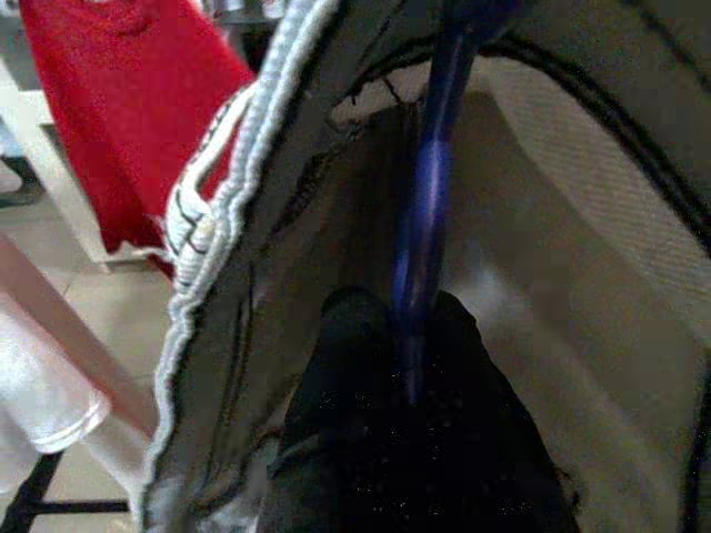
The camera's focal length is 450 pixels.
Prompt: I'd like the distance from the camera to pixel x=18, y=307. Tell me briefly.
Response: The estimated depth of pixel x=18, y=307 from the camera is 30.8 centimeters.

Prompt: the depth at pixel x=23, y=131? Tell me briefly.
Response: From the lens, pixel x=23, y=131 is about 86.4 centimeters away.

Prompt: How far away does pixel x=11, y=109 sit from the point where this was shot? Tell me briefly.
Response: In camera coordinates, pixel x=11, y=109 has a depth of 83.2 centimeters.

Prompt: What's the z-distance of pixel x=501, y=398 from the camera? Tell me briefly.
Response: Relative to the camera, pixel x=501, y=398 sits at a depth of 6.6 centimeters.

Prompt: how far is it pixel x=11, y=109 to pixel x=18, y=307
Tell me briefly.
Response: The vector from pixel x=11, y=109 to pixel x=18, y=307 has a length of 74.0 centimeters.

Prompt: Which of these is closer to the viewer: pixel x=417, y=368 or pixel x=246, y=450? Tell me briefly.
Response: Out of pixel x=417, y=368 and pixel x=246, y=450, closest to the camera is pixel x=417, y=368.

